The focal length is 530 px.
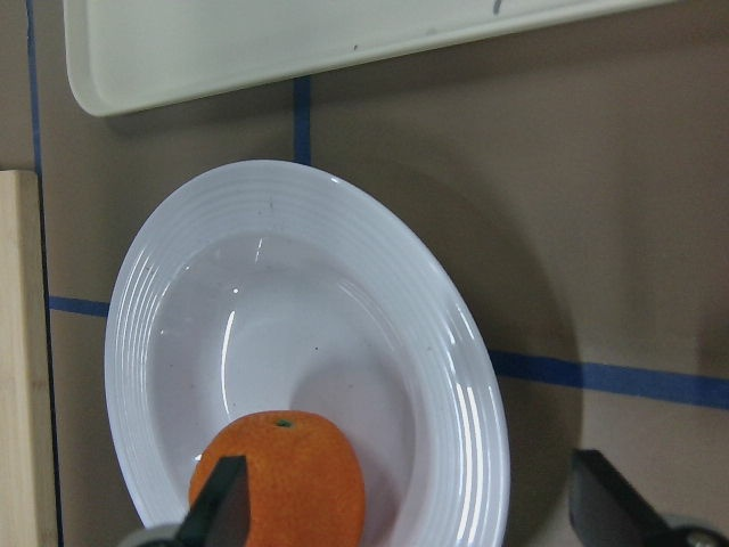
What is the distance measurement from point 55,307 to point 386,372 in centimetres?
27.7

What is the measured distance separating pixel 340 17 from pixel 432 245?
10.8 centimetres

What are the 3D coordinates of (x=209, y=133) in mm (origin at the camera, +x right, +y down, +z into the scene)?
(-84, -74, 282)

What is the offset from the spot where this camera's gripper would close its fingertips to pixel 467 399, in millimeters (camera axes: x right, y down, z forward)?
(22, -15, 18)

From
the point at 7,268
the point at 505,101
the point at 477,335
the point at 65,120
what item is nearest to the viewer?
the point at 477,335

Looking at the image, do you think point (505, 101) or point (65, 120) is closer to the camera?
point (505, 101)

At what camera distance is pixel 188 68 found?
28.2 centimetres

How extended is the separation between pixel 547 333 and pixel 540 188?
53mm

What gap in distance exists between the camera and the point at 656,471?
180 mm

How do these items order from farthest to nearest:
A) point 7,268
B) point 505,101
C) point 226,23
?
point 7,268 > point 226,23 > point 505,101

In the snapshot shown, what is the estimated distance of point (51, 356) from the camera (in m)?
0.386

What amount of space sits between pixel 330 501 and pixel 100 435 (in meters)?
0.234

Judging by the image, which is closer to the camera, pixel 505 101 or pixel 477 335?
pixel 477 335

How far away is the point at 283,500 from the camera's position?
0.187 m

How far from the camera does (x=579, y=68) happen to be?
184mm

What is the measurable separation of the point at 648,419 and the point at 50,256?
1.246 ft

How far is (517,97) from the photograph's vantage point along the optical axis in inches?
7.70

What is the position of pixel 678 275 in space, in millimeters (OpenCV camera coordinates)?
(102, 1, 173)

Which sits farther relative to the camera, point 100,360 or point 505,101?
point 100,360

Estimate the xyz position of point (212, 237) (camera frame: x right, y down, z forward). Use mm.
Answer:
(-71, -17, 245)

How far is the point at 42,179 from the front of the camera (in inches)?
14.67

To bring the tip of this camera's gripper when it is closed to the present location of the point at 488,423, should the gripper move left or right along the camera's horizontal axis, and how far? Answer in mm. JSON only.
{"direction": "right", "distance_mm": 28}

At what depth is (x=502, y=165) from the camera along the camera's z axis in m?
0.200

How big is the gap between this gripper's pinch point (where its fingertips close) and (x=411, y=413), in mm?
56

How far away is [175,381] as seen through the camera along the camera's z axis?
0.917 ft

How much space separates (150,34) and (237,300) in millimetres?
161

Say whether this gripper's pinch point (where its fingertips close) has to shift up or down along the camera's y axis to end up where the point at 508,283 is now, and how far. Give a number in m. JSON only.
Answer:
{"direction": "up", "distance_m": 0.054}
